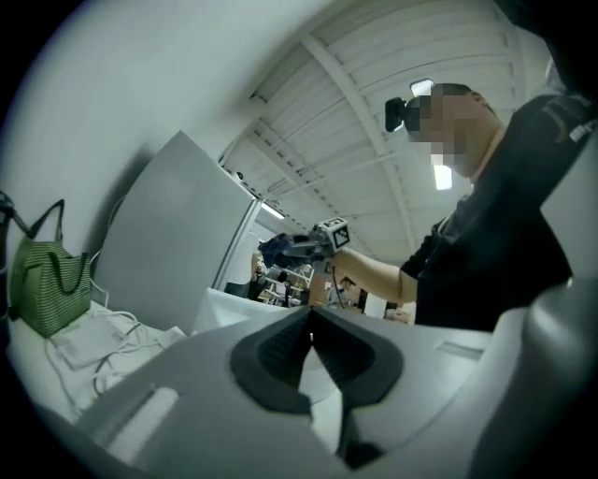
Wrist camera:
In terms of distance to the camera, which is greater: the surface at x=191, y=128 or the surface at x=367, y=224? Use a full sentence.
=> Between the surface at x=367, y=224 and the surface at x=191, y=128, the one that lies farther from the camera is the surface at x=367, y=224.
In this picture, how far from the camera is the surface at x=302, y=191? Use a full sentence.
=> The distance from the camera to the surface at x=302, y=191 is 233.6 cm.
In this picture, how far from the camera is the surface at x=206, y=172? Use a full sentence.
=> From the lens, the surface at x=206, y=172 is about 49.2 cm away.
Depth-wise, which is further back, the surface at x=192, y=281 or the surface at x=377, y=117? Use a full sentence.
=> Between the surface at x=192, y=281 and the surface at x=377, y=117, the more distant from the lens is the surface at x=377, y=117.
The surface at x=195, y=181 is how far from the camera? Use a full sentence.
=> The camera's distance to the surface at x=195, y=181 comes out to 46.4 cm.
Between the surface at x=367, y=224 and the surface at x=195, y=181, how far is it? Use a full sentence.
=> As the crow flies, the surface at x=195, y=181 to the surface at x=367, y=224 is 306.0 cm.
